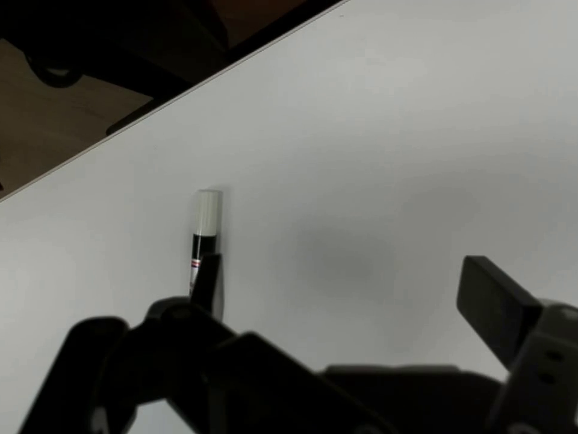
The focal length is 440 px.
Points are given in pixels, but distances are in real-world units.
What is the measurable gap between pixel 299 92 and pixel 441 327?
17.4 centimetres

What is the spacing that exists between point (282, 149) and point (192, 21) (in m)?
0.418

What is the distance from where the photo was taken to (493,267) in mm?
151

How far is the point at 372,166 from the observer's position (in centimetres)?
27.7

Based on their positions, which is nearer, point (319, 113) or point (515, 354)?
point (515, 354)

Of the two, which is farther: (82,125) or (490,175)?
(82,125)

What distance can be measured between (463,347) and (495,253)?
64 millimetres

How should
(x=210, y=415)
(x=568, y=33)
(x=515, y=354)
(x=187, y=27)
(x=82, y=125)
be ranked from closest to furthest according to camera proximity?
(x=210, y=415), (x=515, y=354), (x=568, y=33), (x=187, y=27), (x=82, y=125)

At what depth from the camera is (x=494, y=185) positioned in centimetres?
27.4

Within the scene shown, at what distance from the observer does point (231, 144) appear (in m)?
0.281

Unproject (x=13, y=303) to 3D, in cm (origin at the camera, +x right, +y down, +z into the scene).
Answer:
(-20.1, 6.3, 31.0)

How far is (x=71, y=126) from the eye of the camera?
3.424 feet

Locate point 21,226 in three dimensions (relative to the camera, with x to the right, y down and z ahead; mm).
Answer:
(-188, 7, 300)

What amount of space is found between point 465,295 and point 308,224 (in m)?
0.137

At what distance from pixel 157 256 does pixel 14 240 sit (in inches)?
4.16

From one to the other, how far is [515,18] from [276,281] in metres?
0.210

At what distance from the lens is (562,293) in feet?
0.925

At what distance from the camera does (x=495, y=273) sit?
0.476 feet

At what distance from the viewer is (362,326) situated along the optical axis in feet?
0.966

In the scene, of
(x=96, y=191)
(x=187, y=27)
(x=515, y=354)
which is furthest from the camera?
(x=187, y=27)

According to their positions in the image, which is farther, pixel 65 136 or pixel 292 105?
pixel 65 136

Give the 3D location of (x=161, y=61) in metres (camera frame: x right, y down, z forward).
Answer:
(-0.188, -0.229, 0.640)

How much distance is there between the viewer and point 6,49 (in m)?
1.022
